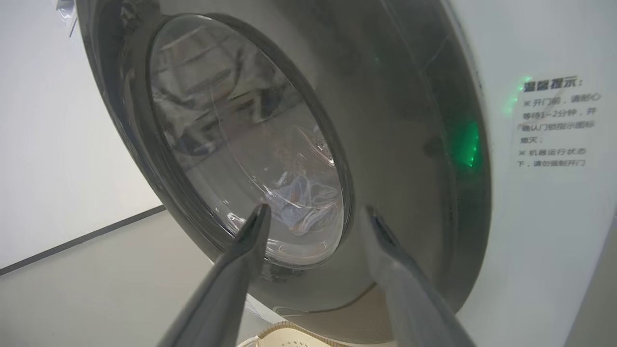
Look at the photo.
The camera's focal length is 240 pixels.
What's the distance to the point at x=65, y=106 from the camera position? 1239 millimetres.
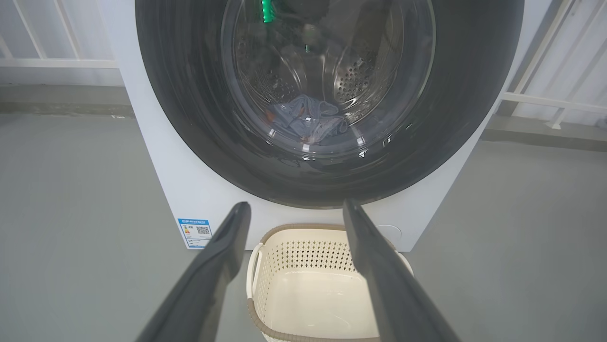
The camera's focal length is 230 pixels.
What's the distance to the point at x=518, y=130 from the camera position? 1151 millimetres.
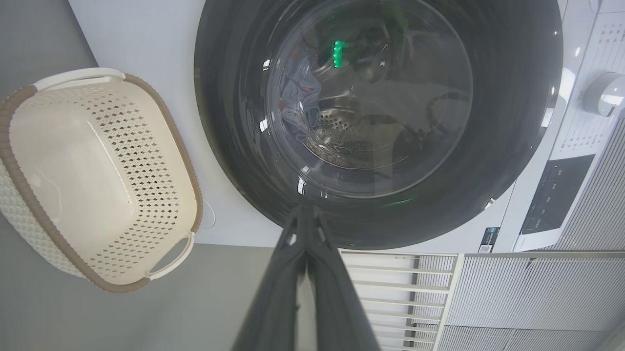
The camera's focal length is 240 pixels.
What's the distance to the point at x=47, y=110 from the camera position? 335 millimetres.
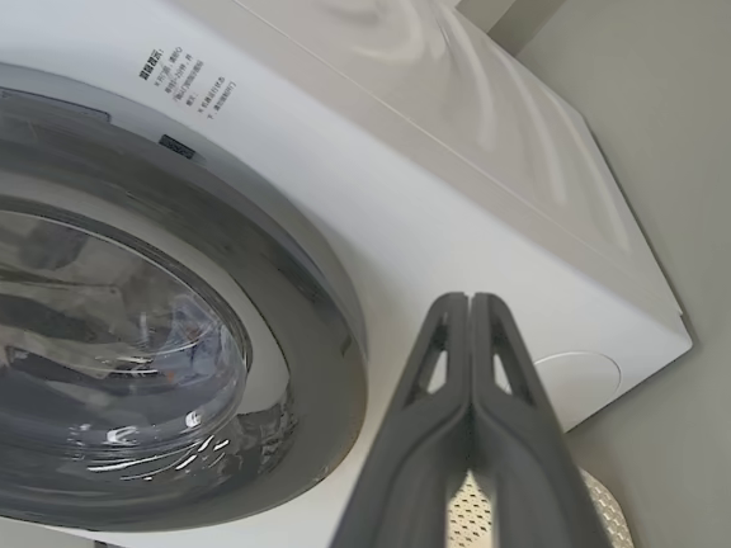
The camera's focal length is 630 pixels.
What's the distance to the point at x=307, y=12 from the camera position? 418 millimetres.
